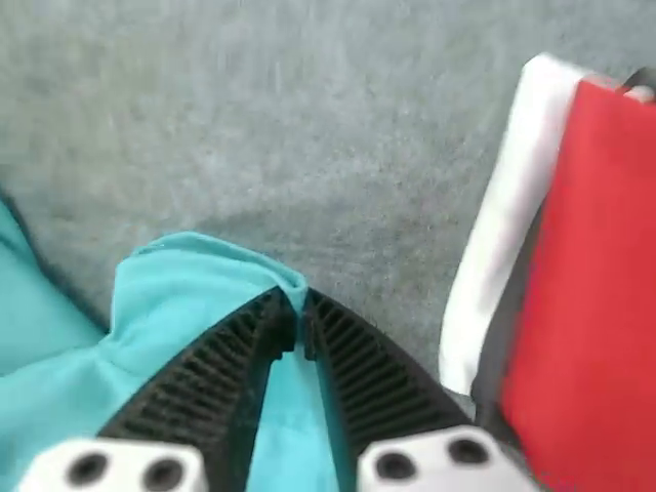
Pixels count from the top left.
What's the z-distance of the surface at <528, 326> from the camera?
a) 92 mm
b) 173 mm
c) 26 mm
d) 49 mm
b
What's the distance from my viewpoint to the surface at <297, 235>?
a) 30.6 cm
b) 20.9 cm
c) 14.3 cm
b
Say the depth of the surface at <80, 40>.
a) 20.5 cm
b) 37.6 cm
a
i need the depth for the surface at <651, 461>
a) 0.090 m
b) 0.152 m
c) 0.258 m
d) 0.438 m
b
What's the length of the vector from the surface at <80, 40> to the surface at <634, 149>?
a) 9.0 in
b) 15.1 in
a
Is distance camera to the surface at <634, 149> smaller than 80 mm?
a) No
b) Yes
a
